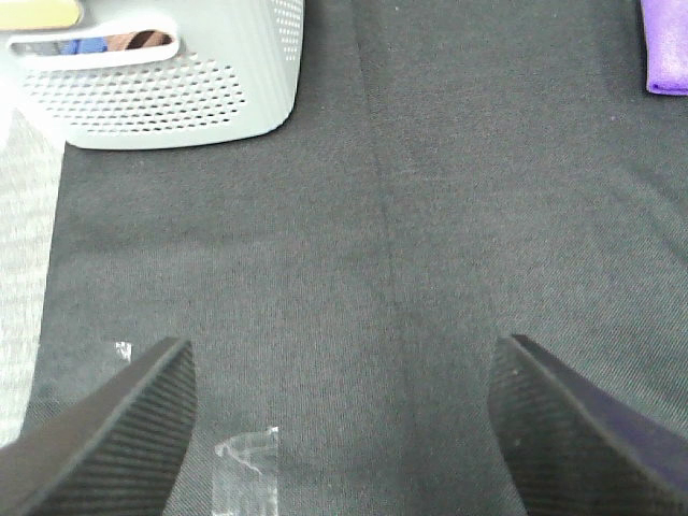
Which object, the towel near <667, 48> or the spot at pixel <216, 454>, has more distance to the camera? the towel near <667, 48>
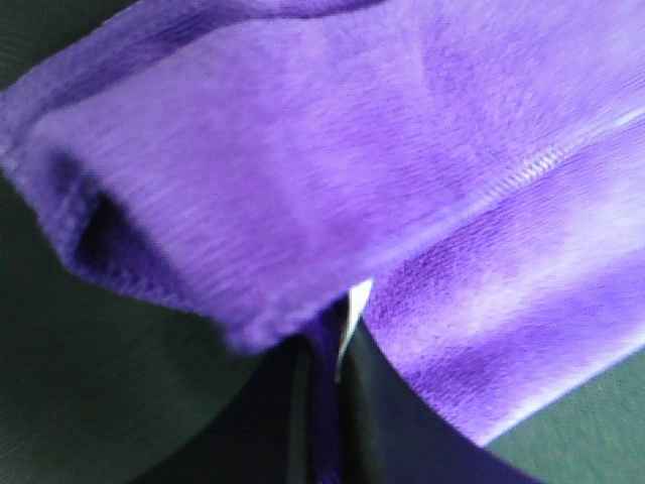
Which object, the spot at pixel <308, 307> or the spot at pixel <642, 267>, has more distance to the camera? the spot at pixel <642, 267>
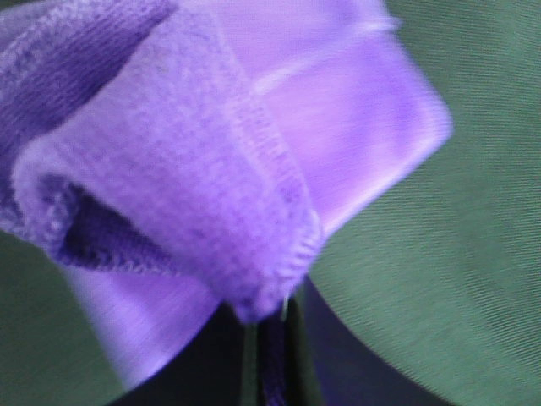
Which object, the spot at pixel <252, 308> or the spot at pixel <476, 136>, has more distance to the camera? the spot at pixel <476, 136>
